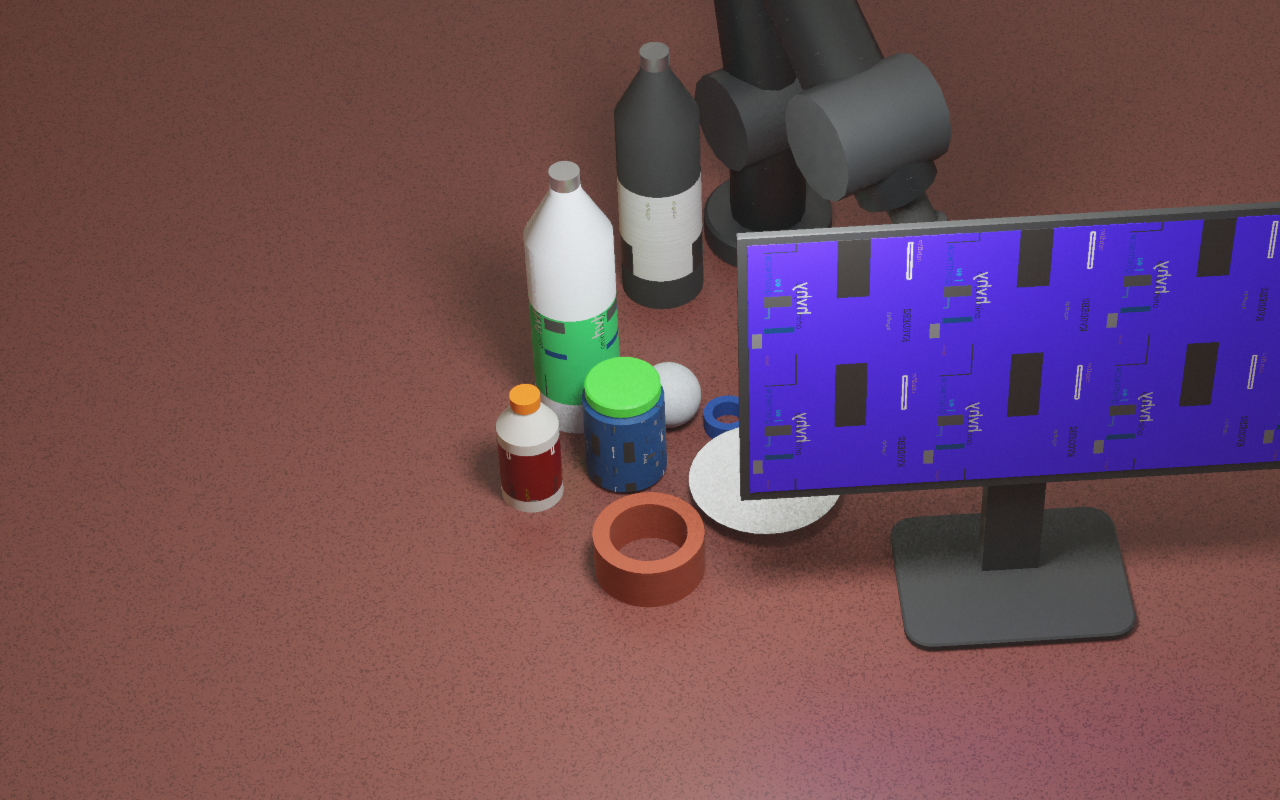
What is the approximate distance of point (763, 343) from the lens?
2.545 metres

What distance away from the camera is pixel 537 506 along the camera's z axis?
286.7 centimetres

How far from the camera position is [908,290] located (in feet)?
8.236

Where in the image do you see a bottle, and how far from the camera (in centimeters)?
[659,185], 296.4 centimeters

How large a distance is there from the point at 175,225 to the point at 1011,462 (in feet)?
3.449

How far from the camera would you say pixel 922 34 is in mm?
3418

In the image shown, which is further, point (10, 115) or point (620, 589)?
point (10, 115)

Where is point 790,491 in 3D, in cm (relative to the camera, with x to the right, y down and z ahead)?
(14.0, 8.5, 267.7)

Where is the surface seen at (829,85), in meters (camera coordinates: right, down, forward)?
(0.176, -0.291, 2.667)

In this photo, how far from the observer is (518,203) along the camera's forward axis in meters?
3.218

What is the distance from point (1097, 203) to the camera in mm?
3185

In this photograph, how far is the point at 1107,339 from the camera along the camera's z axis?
2.563 meters

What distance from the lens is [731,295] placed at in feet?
10.155

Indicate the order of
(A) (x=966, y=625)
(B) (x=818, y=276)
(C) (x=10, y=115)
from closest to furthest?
(B) (x=818, y=276), (A) (x=966, y=625), (C) (x=10, y=115)

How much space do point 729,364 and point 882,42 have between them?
58.3 centimetres

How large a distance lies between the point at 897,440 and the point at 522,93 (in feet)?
2.973

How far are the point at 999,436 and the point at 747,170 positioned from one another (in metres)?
0.550

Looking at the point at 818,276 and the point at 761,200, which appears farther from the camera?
the point at 761,200
